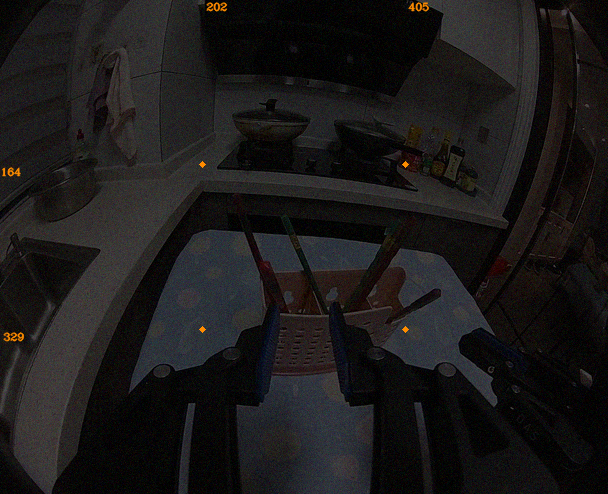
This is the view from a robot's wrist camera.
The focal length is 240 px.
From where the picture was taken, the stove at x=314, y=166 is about 82.4 centimeters away.
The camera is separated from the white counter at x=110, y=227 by 40.9 centimeters.
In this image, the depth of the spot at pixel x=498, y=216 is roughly 85.0 centimeters.
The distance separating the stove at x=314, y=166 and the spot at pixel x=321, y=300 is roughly 64.7 centimeters.
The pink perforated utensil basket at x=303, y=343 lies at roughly 25.1 centimeters from the camera.
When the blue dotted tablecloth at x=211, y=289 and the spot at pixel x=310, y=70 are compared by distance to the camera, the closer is the blue dotted tablecloth at x=211, y=289.
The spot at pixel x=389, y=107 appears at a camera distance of 105.9 centimeters.
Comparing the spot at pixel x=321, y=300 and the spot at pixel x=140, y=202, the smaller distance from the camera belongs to the spot at pixel x=321, y=300.
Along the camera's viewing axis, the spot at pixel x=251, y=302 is 39.2 centimeters out.
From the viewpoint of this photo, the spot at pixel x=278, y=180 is 71.7 centimeters away.
